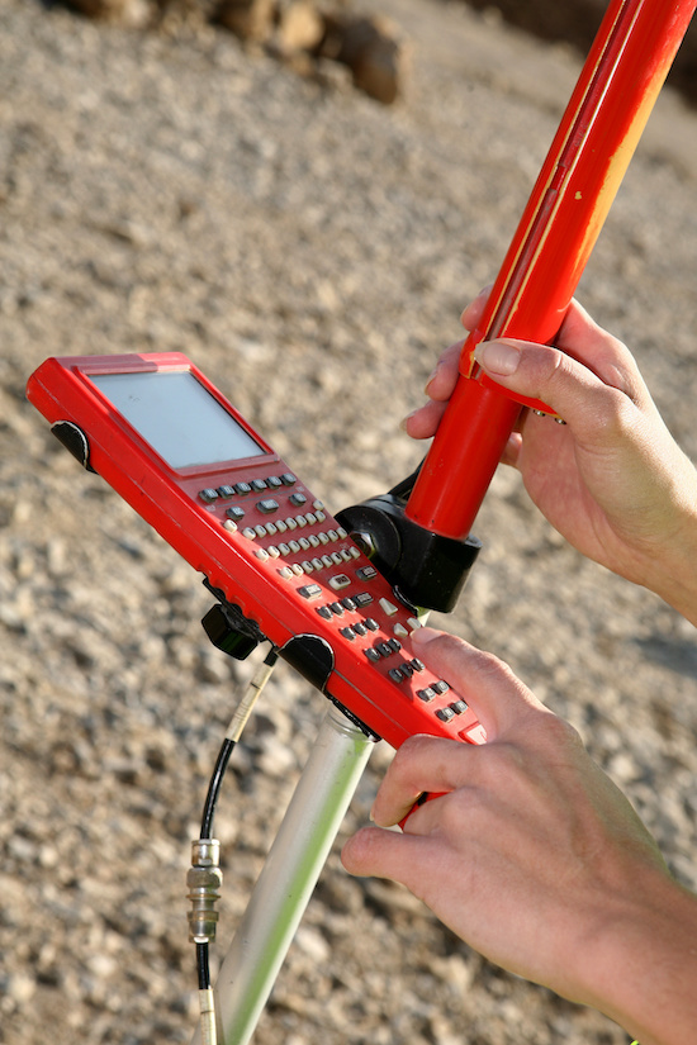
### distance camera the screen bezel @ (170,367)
74.0 centimeters

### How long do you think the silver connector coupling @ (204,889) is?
4.4 centimeters

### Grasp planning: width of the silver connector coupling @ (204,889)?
1.3 centimeters

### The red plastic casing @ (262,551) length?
23.7 centimeters

